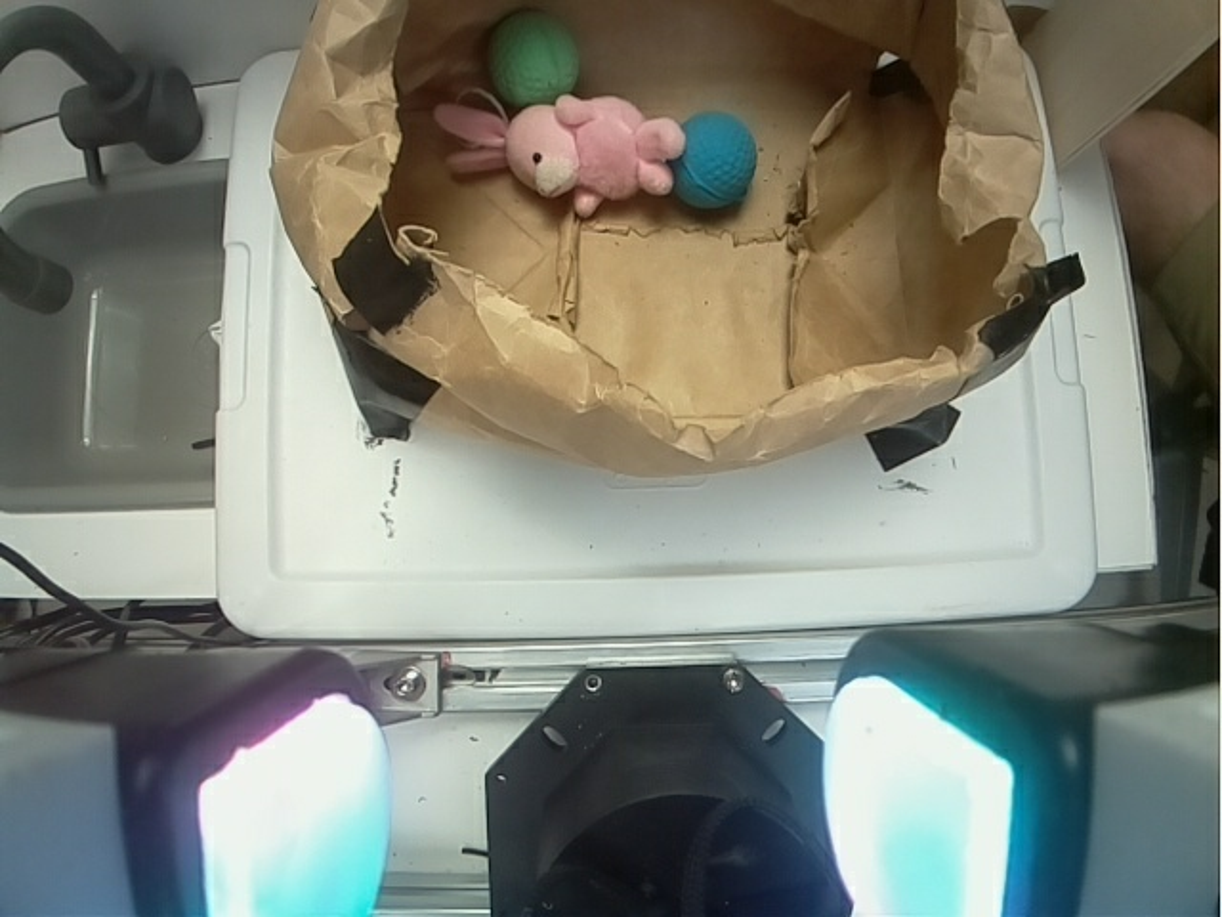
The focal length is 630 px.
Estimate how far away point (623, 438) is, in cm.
17.7
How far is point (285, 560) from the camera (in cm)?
29.1
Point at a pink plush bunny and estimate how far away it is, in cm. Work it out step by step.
Pixel: (592, 148)
Opposite edges: (461, 151), (667, 160)
Apparent size = √((667 - 461)² + (160 - 151)²) = 206 px
Physical size ≈ 9.6 cm
Distance from the camera = focal length × physical size / apparent size = 630 × 9.6 / 206 = 29.4 cm
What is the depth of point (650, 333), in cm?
29.7
